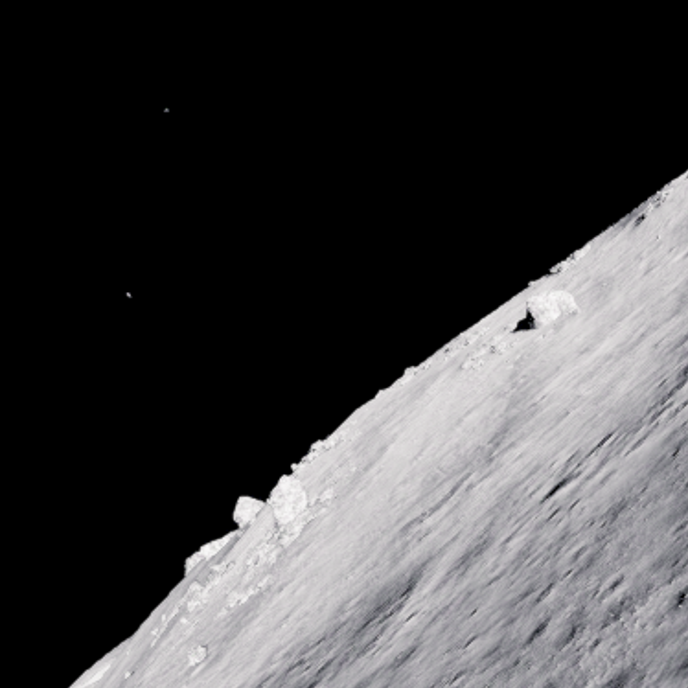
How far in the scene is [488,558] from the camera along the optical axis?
53.3ft

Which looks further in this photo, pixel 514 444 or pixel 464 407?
pixel 464 407

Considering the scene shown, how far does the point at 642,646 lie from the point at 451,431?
27.4m

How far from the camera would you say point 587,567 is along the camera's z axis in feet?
37.1

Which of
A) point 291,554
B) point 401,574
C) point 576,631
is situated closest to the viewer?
point 576,631

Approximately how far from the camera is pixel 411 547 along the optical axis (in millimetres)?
23616

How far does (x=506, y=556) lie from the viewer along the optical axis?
15322mm

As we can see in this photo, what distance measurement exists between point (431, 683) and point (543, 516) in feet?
20.0

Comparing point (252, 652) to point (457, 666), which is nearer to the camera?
point (457, 666)

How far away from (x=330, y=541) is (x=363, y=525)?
3.01 m

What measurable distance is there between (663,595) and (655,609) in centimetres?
33

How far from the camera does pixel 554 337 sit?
3731cm

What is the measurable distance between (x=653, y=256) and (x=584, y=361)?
531 inches

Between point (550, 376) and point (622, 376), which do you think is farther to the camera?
point (550, 376)

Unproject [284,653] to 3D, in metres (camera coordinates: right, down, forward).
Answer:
(-2.48, 13.12, 23.47)

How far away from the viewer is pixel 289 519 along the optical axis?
4350 cm

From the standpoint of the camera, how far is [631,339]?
87.7 ft

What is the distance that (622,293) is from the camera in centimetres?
3552

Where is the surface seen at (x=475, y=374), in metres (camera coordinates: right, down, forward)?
(9.64, 2.46, 42.08)

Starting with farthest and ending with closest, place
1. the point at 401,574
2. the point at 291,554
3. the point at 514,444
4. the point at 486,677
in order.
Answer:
the point at 291,554
the point at 514,444
the point at 401,574
the point at 486,677

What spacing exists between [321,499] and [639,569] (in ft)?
109

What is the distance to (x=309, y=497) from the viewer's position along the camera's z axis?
4483cm

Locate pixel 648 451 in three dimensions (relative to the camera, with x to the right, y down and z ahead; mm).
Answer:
(7885, 2835, 14428)
